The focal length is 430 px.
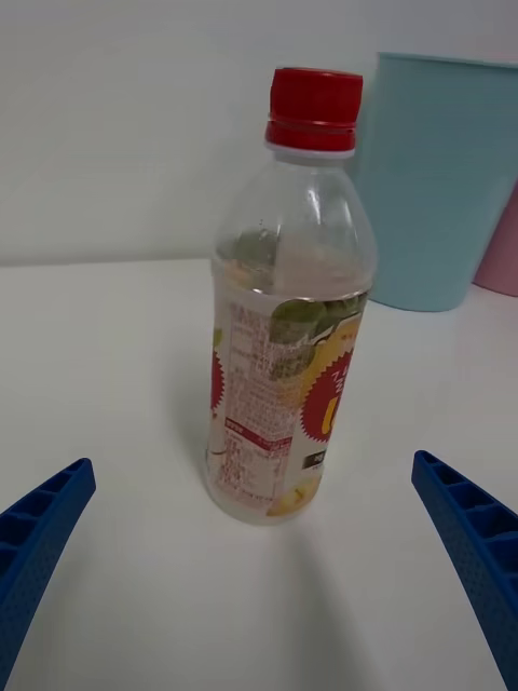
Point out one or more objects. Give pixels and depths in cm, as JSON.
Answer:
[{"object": "bottle", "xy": [289, 324], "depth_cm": 15.9}]

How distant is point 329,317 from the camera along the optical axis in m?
0.162

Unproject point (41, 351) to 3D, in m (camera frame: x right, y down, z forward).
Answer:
(-0.178, 0.003, 0.348)

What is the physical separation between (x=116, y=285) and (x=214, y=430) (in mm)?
286

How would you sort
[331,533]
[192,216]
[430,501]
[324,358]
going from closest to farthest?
[430,501]
[324,358]
[331,533]
[192,216]

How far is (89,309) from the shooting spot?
40.7 centimetres

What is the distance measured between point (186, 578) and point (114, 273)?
35.3 cm

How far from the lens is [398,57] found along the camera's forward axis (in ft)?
1.191

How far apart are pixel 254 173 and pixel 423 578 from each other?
42.9cm

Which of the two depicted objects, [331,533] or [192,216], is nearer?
[331,533]

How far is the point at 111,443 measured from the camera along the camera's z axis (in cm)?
27.0

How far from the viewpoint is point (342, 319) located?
0.166 metres

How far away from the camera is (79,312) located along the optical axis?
0.402 metres

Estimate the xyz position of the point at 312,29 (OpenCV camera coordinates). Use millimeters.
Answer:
(55, -317, 419)

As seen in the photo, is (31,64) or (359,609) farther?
(31,64)

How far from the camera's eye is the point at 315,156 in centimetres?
14.2

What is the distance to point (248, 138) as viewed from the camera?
46.3cm

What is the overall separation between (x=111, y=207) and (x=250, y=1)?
9.50 inches
